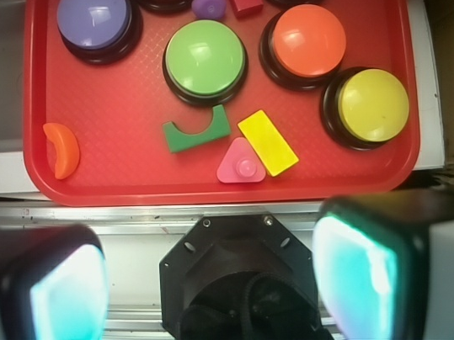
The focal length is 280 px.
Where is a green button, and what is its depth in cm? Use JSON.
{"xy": [205, 55], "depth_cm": 25.6}
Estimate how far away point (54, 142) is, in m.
0.27
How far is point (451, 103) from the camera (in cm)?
29.2
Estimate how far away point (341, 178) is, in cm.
28.6
